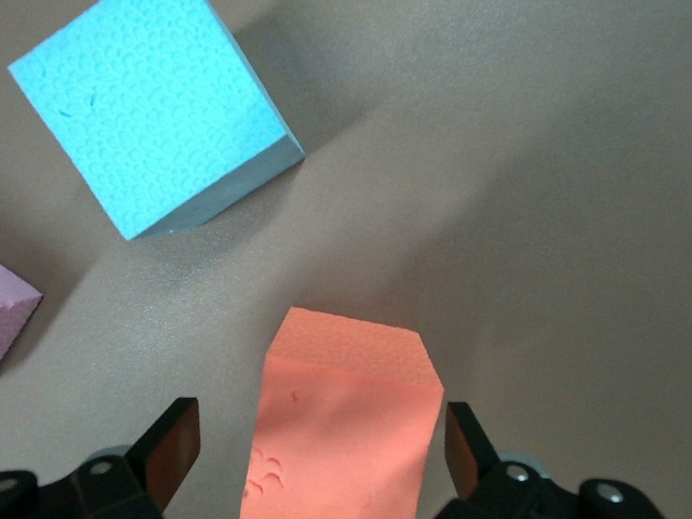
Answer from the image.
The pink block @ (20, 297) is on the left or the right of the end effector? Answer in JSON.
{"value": "left"}
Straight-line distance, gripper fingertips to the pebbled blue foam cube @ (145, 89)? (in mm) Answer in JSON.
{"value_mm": 130}
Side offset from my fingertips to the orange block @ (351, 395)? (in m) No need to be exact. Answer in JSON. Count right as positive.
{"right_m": 0.01}
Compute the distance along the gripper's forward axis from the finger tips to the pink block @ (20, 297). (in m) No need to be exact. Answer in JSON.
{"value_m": 0.02}
